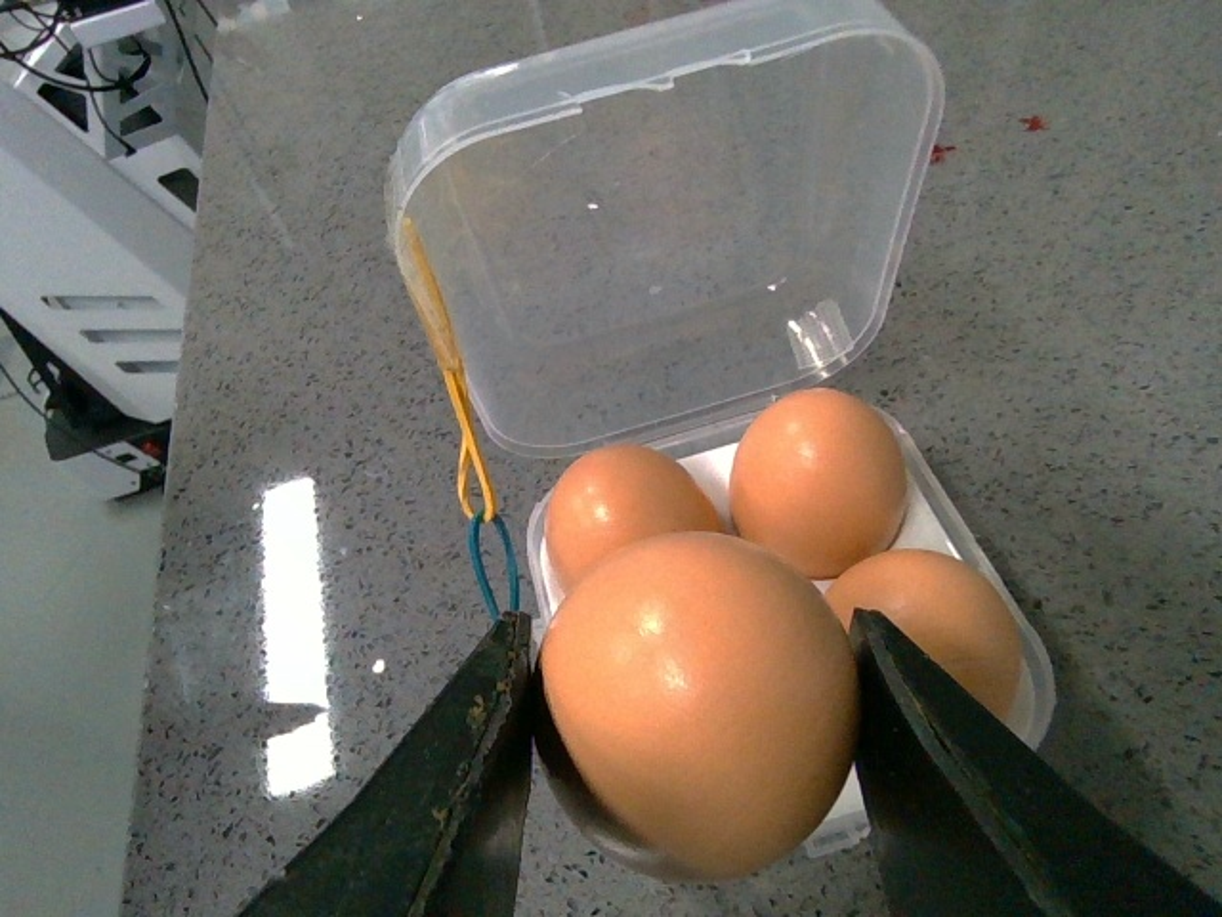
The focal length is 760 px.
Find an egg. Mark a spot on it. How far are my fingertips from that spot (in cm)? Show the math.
Where the fingertips would meet: pixel (672, 638), depth ≈ 10.0 cm
Egg: pixel (697, 667), depth ≈ 8.2 cm
Ahead = object depth - fingertip depth = 8.2 - 10.0 = -1.8 cm
Right of the fingertips ≈ 0.1 cm
Down from the fingertips ≈ -0.1 cm
Straight-line distance = sqrt(ahead^2 + right^2 + down^2) = sqrt((-1.8)^2 + 0.1^2 + (-0.1)^2) = 1.8 cm
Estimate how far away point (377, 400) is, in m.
0.287
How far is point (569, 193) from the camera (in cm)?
15.3
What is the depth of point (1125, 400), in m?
0.233
